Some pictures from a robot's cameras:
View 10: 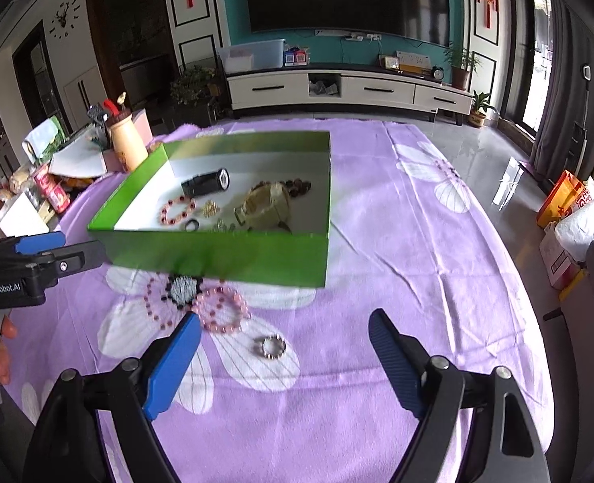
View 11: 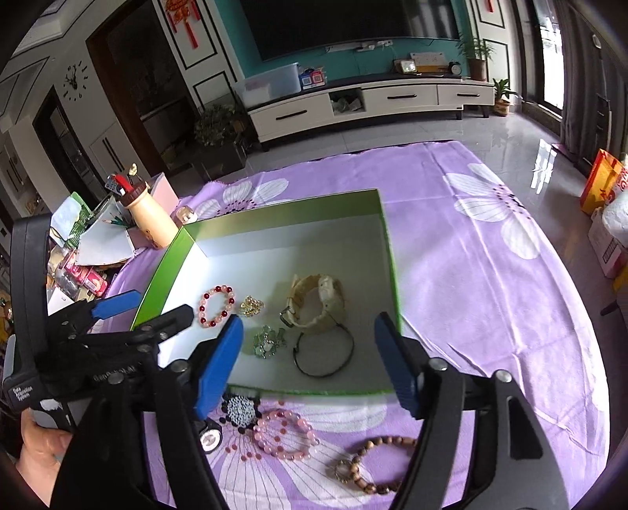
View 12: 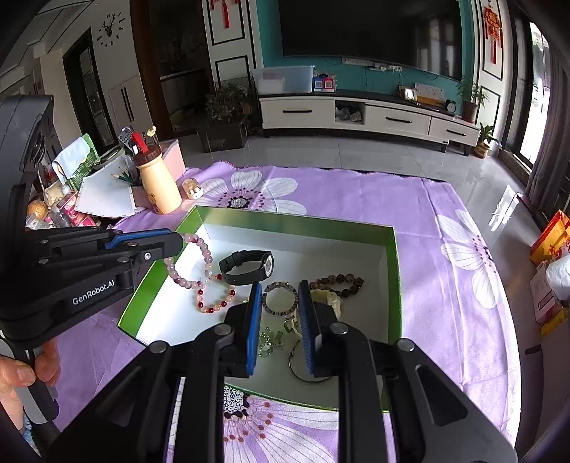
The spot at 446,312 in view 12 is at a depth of 0.223 metres.
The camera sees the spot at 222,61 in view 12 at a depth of 1.548 metres.
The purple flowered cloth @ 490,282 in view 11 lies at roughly 0.215 metres from the camera.
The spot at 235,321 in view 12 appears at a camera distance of 0.081 metres.
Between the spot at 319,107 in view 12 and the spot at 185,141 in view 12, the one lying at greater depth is the spot at 185,141 in view 12.
